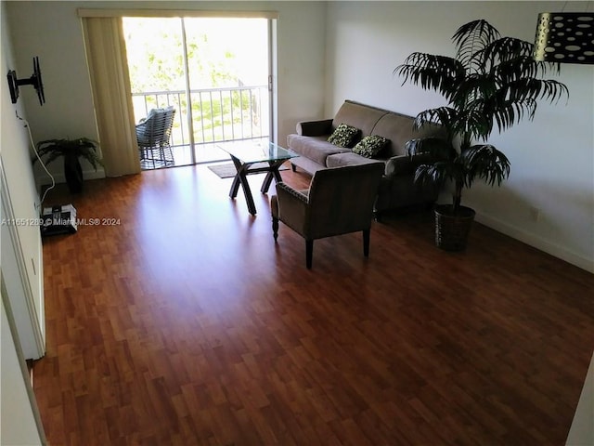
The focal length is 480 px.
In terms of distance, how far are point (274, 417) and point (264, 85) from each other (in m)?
5.59

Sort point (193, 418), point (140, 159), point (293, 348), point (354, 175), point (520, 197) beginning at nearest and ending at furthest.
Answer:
point (193, 418) < point (293, 348) < point (354, 175) < point (520, 197) < point (140, 159)

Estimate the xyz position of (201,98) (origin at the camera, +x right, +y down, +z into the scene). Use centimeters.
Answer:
(-143, -186, 725)

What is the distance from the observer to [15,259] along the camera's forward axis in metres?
2.49

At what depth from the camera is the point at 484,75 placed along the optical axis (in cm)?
335

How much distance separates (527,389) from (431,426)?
631 millimetres

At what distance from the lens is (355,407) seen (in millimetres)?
2424

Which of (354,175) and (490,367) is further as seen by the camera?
(354,175)

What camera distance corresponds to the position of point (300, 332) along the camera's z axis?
302cm

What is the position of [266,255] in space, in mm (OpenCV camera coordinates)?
(-251, 274, 4016)

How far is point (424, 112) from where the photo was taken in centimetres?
375

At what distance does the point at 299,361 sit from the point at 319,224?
1268 mm

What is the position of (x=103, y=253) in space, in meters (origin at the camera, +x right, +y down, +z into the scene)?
(-1.63, 0.25, 4.05)

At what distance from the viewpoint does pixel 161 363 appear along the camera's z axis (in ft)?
8.96

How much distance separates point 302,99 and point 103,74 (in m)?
2.65

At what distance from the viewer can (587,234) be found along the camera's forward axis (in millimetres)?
3740

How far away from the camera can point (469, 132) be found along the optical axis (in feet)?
11.7

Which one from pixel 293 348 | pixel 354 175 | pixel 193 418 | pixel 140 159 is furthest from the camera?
pixel 140 159

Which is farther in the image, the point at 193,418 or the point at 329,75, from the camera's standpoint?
the point at 329,75

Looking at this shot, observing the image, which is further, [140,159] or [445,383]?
[140,159]

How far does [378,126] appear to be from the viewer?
5.46 metres

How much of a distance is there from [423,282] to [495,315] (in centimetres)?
58

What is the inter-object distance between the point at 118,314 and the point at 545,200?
11.3ft
